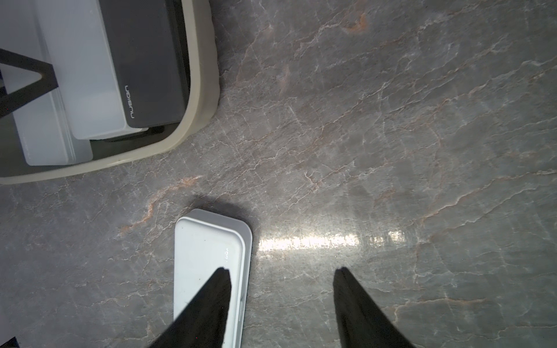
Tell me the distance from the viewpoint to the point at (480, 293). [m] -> It's about 0.186 m away.
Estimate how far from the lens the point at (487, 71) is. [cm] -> 15.6 cm or so.
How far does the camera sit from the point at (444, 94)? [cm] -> It's about 16.5 cm away.
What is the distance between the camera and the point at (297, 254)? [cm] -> Approximately 22.5 cm.
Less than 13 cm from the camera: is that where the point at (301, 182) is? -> No
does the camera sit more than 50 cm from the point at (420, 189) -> No
